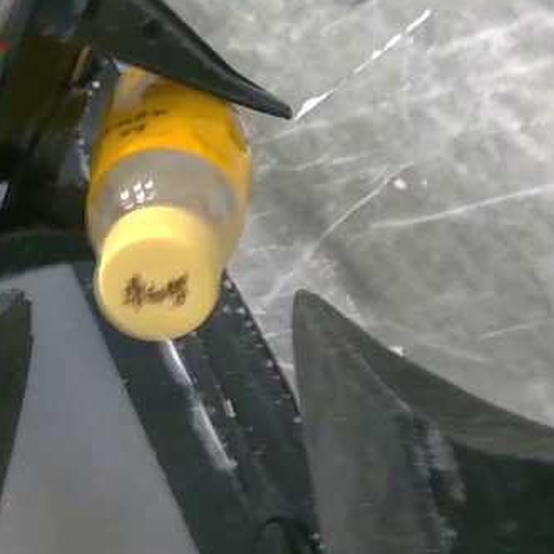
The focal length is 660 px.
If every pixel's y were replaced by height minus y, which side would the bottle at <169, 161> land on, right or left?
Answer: Left
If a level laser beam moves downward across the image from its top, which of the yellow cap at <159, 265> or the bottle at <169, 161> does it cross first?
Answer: The bottle
